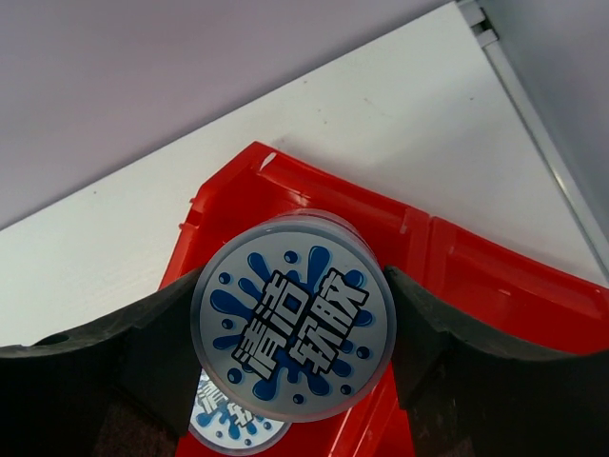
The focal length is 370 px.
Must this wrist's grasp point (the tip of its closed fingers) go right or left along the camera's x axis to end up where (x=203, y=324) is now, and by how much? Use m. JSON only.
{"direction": "left", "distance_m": 0.027}

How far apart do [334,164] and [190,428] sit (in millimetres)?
181

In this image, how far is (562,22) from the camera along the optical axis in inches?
9.23

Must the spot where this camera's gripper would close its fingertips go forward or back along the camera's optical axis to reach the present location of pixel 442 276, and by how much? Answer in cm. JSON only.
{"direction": "forward", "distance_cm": 3.9}

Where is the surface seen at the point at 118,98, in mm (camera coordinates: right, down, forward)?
(-104, -68, 197)

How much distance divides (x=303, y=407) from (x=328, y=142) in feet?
0.624

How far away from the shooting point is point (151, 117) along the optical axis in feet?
0.754

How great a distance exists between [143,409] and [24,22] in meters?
0.140

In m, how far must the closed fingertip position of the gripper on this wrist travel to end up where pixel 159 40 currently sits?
0.125

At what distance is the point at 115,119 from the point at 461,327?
214 millimetres

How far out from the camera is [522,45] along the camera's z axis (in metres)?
0.268

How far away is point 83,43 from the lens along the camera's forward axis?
152mm

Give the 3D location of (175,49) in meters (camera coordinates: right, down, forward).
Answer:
(-0.067, -0.087, 0.181)

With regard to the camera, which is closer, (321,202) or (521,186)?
(321,202)

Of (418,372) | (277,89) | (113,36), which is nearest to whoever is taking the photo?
(418,372)

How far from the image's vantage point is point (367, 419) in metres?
0.178

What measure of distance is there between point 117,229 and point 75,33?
153 millimetres

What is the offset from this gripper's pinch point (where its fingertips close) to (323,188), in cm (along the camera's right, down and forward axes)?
(1.2, -4.2, 7.5)

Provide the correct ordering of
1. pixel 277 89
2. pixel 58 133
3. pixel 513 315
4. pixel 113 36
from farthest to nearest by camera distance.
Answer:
1. pixel 277 89
2. pixel 513 315
3. pixel 58 133
4. pixel 113 36

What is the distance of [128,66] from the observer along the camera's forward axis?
0.178 meters

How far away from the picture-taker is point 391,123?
0.262 meters

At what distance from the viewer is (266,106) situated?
0.267 m

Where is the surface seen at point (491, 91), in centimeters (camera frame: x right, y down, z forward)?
(12.5, -9.3, 25.8)

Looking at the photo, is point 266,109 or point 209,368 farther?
point 266,109

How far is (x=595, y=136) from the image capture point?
9.76 inches

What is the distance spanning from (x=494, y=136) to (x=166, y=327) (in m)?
0.246

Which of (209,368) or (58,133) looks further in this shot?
(58,133)
